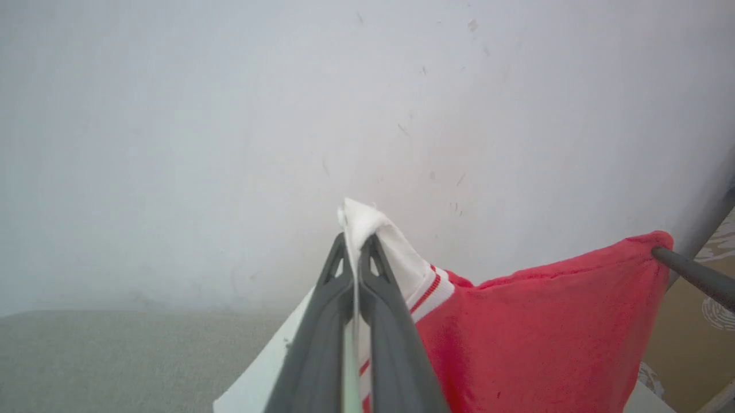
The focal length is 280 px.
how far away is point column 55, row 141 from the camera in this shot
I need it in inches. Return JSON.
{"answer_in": 14.7}
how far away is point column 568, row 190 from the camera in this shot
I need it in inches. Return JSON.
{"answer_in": 24.6}
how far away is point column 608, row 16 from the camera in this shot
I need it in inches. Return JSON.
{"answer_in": 19.5}
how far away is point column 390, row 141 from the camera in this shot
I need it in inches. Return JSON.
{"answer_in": 19.2}
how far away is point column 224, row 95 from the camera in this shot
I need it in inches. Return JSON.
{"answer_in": 15.9}
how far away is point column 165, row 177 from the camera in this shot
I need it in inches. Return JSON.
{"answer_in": 16.8}
